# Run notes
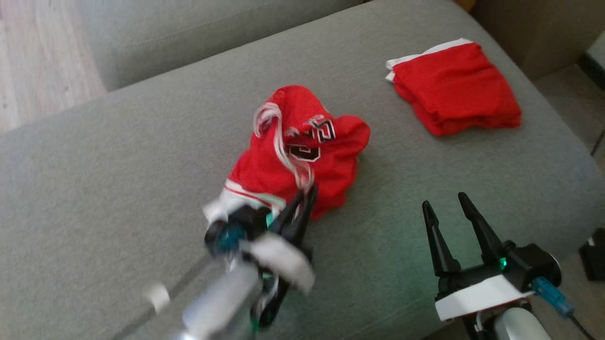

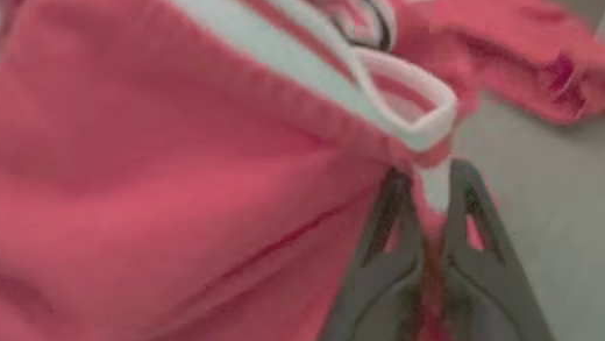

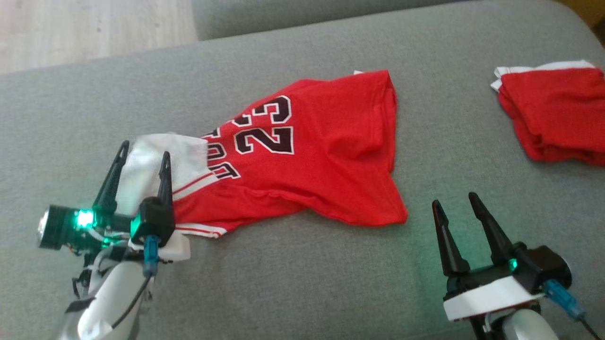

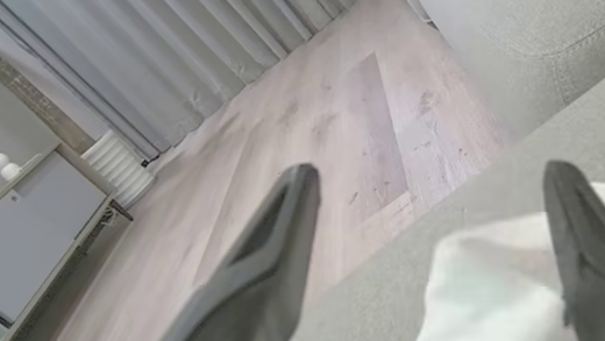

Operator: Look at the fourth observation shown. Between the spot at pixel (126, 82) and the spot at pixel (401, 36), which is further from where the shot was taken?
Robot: The spot at pixel (126, 82)
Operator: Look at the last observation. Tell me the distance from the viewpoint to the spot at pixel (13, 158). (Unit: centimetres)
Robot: Approx. 303.6 cm
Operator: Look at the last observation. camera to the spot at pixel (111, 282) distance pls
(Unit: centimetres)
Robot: Approx. 233.1 cm
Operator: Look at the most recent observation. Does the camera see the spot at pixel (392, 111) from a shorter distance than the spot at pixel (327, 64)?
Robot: Yep
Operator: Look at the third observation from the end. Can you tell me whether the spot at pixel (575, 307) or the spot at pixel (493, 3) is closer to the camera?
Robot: The spot at pixel (575, 307)
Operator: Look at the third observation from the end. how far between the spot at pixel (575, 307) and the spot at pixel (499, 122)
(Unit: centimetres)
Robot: Approx. 12.8 cm
